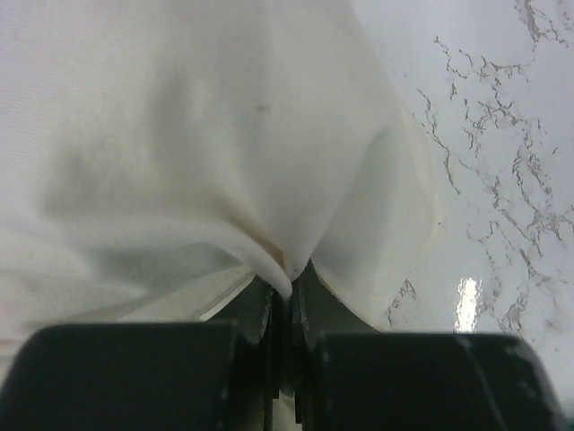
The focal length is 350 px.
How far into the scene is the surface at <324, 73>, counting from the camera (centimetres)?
20.8 cm.
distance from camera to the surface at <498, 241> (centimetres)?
21.5 cm.
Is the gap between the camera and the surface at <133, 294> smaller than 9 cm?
No.
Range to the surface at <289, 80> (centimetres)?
20.3 cm.
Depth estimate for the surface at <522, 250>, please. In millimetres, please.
212 mm.
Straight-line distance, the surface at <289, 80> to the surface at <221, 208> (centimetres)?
8.4 cm.
